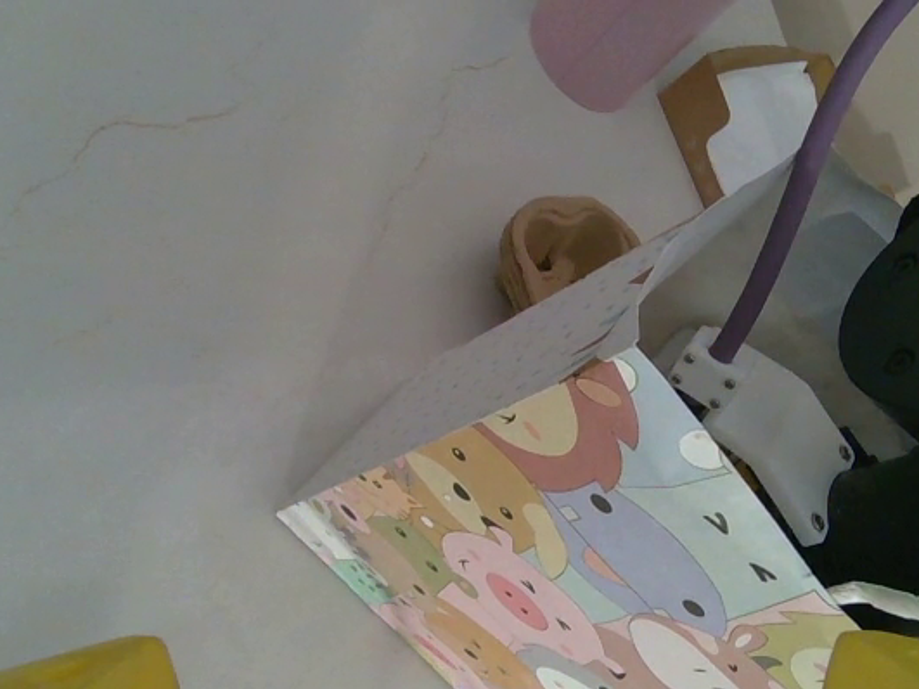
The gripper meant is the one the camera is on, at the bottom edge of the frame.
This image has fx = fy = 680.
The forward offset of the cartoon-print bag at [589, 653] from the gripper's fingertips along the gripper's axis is 0.11 meters.
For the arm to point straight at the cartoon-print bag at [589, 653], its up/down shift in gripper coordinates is 0.11 meters down.
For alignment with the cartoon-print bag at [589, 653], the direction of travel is right.
